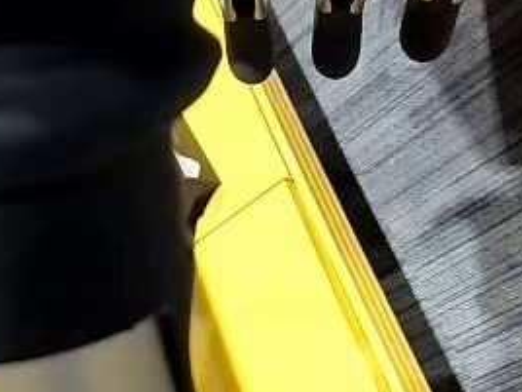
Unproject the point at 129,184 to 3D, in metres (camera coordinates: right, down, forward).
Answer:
(-0.012, -0.001, 0.056)

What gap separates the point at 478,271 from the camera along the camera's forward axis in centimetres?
57.4

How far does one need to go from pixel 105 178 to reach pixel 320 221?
1.364 ft

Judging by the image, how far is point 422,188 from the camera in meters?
0.61

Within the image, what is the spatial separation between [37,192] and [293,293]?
420mm

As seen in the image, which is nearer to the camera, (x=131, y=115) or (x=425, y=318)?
(x=131, y=115)

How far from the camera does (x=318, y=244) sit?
0.46m

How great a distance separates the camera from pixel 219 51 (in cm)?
6.3

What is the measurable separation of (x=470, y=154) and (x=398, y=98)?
100 millimetres

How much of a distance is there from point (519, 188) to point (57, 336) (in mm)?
558

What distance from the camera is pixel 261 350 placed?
478mm

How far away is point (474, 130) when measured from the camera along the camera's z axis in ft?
1.87

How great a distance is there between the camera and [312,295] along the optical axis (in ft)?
1.48

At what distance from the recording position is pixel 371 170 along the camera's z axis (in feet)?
2.11

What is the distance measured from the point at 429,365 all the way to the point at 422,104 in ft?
0.90

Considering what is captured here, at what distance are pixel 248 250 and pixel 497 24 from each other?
0.33 meters

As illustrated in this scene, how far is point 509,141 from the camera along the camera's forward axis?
1.807 ft

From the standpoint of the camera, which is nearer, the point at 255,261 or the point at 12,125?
the point at 12,125

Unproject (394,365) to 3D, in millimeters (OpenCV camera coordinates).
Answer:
(98, 122, 426)

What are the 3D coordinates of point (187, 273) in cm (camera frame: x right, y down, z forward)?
(-0.8, 0.9, 6.9)
